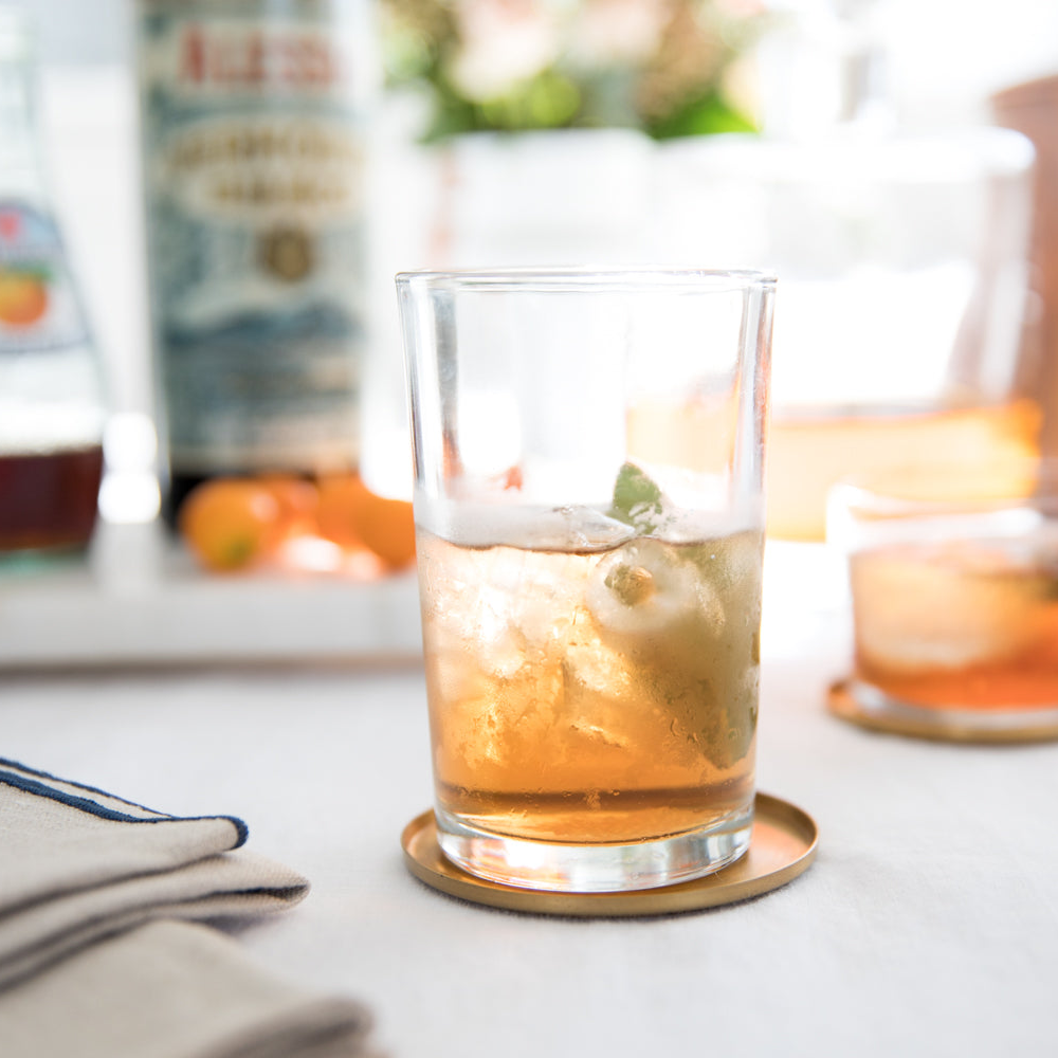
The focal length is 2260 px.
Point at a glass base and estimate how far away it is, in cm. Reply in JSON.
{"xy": [595, 857], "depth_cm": 44.6}
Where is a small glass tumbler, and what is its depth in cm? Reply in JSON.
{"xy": [588, 565], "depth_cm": 44.3}
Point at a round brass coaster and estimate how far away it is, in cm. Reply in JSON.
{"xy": [718, 889], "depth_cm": 44.7}
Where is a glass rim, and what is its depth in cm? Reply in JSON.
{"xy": [586, 278], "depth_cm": 44.0}
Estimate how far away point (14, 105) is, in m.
0.72
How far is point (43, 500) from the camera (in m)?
0.70
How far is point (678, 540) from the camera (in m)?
0.45
